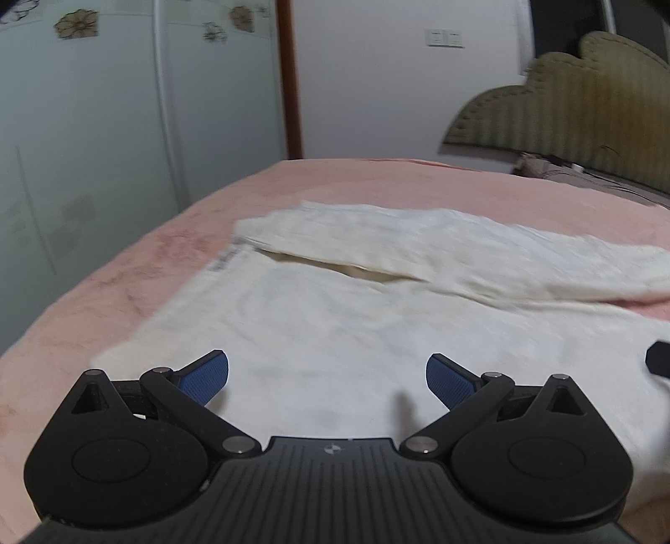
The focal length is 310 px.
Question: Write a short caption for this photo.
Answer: A black gripper faces a white fabric item lying on a pink-covered bed in a bedroom.

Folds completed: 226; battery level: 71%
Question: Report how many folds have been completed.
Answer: 226 folds

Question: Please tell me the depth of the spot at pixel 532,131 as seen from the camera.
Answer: The camera is 1089mm from the spot at pixel 532,131.

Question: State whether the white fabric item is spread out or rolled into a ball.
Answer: The white fabric item is spread out.

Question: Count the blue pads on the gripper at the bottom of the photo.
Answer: There are two blue pads.

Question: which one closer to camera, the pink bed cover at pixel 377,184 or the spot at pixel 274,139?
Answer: The pink bed cover at pixel 377,184, I think.

